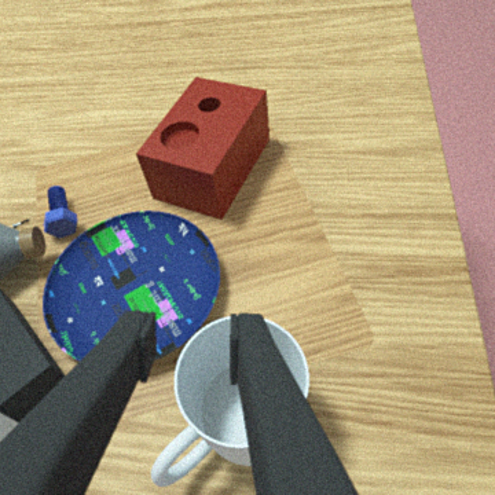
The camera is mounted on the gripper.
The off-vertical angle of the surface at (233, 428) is 90 degrees.
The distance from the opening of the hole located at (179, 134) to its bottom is 0.4 inches.
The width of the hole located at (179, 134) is 1.6 inches.
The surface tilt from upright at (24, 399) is 0 degrees.
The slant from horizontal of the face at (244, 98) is 0 degrees.
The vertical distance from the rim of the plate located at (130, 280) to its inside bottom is 0.6 inches.
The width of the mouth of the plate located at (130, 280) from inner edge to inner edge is 6.4 inches.
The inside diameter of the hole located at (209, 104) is 0.9 inches.
